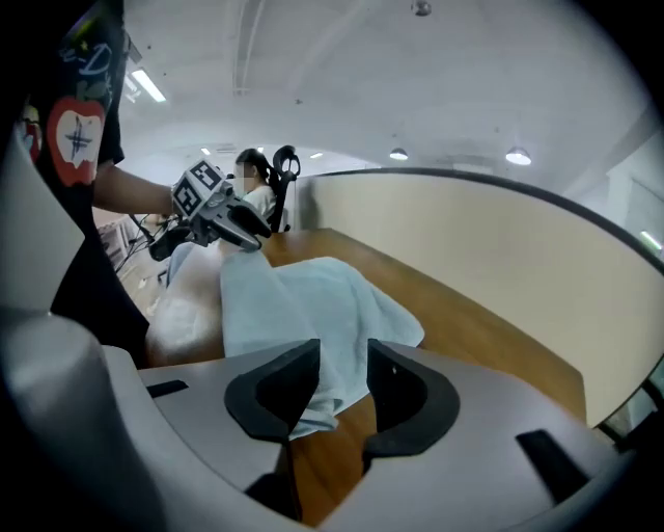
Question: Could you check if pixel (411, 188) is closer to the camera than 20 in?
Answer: Yes

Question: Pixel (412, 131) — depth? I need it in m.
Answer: About 3.313 m.

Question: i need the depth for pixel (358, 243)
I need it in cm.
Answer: The camera is 57.3 cm from pixel (358, 243).

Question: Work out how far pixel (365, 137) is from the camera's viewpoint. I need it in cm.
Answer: The depth is 354.4 cm.

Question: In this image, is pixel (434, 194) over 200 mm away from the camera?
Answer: Yes

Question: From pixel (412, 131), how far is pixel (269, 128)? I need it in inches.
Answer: Around 146.1 in.

